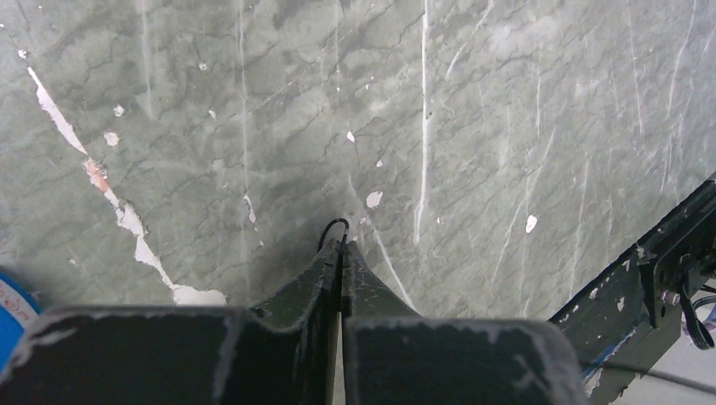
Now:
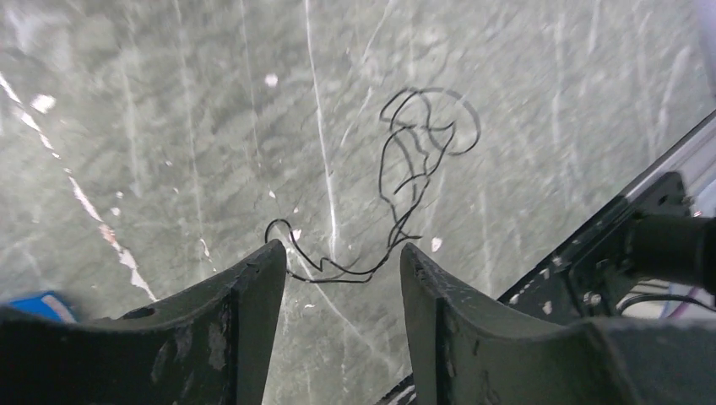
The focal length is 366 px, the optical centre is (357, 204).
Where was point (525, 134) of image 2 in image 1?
[642, 93]
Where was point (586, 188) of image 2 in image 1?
[682, 169]
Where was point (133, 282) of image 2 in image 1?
[138, 256]
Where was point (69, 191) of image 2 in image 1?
[28, 93]
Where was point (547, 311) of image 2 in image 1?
[620, 308]
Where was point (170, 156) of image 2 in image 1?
[207, 55]
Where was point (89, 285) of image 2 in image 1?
[65, 259]
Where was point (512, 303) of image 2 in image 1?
[591, 298]
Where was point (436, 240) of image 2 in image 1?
[531, 219]
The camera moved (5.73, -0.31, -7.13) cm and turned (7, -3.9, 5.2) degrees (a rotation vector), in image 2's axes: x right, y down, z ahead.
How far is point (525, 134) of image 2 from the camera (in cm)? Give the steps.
Same point in image 1: (642, 93)
Lens distortion: small
Corrected for the turn = (642, 93) rotated by (-7, 3.9, -5.2) degrees = (664, 109)
Disparity in x = 664 − 525 = 139 px
Pixels from centre = 664 − 357 = 307 px
Depth = (focal length × move right − pixels from centre × move ahead) / disparity = (366 × 5.73 − 307 × (-7.13)) / 139 = (2097.18 − (-2188.91)) / 139 = 4286.09 / 139 = 30.8 cm
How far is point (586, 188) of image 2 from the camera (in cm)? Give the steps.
Same point in image 1: (682, 169)
Lens distortion: small
Corrected for the turn = (682, 169) rotated by (-7, 3.9, -5.2) degrees = (723, 181)
Disparity in x = 723 − 586 = 137 px
Pixels from centre = 723 − 357 = 366 px
Depth = (focal length × move right − pixels from centre × move ahead) / disparity = (366 × 5.73 − 366 × (-7.13)) / 137 = (2097.18 − (-2609.58)) / 137 = 4706.76 / 137 = 34.4 cm
